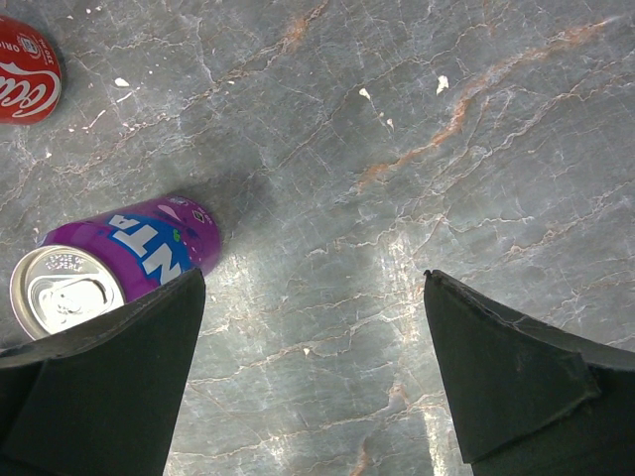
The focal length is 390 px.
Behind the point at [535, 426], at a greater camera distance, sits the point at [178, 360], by 51 millimeters.
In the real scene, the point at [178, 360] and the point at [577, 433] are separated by 106 millimeters, point to point.
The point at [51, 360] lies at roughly 68 millimeters from the camera.
